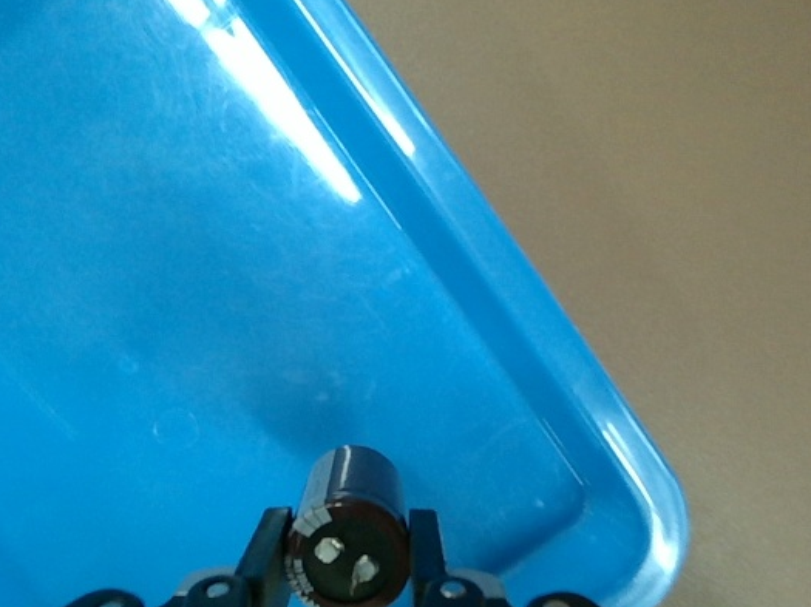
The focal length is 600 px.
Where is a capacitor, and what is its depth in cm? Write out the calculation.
Position in the image: (348, 529)
Edge pixels: (289, 532), (408, 532)
Apparent span = 408 - 289 = 119 px
True span ≈ 2.8 cm
Distance = focal length · true span / apparent span = 600 · 2.8 / 119 = 14.1 cm
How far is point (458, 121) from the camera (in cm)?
20.4
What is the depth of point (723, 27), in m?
0.199
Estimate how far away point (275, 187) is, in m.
0.208
